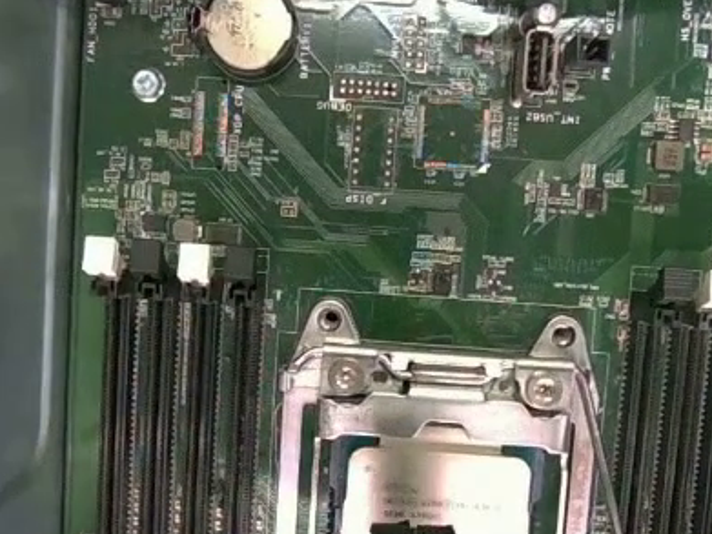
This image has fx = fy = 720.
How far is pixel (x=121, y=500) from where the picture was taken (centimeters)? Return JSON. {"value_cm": 17.7}
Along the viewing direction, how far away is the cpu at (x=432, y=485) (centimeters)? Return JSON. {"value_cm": 17.0}
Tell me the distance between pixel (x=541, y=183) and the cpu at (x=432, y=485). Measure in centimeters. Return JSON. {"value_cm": 7.7}
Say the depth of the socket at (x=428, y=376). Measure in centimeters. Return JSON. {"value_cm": 17.1}
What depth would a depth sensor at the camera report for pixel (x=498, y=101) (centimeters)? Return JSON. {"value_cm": 17.3}
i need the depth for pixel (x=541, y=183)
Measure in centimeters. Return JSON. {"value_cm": 17.3}
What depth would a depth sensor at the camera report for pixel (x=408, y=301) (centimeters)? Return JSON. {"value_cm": 17.6}
